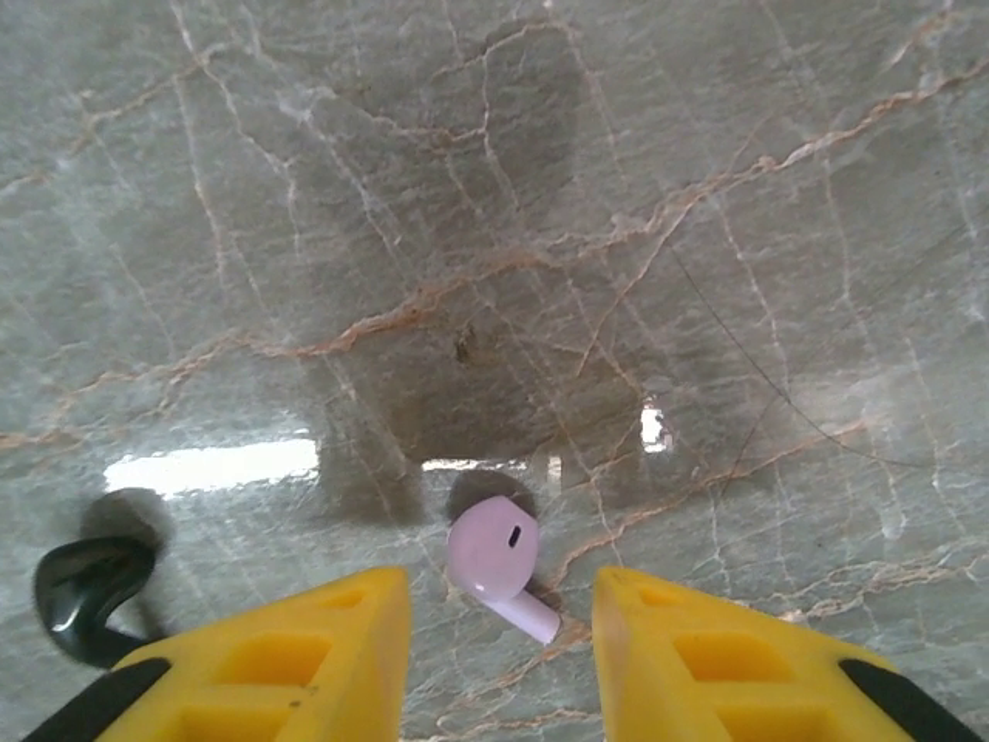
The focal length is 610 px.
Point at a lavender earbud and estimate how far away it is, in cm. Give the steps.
Pixel: (492, 544)
Edge pixels: (486, 605), (537, 532)
Apparent size = √((537 - 486)² + (605 - 532)²) = 89 px
True size ≈ 1.4 cm
Depth = focal length × true size / apparent size = 610 × 1.4 / 89 = 9.6 cm
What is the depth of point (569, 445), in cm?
10.2
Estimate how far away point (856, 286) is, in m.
0.09
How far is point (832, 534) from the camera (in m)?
0.11
